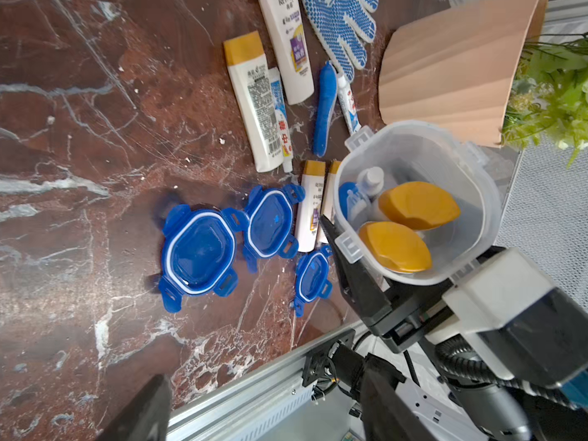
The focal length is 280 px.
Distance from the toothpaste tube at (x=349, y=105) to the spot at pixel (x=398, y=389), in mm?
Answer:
Around 446 millimetres.
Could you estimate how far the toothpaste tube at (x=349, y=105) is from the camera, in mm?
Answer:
Around 418 millimetres.
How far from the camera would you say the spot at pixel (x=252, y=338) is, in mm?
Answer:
Around 387 millimetres.
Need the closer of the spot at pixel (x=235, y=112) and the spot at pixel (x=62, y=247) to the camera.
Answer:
The spot at pixel (x=62, y=247).
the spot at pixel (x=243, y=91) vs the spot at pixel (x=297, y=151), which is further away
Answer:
The spot at pixel (x=297, y=151).
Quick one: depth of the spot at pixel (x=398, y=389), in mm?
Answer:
Around 492 millimetres.
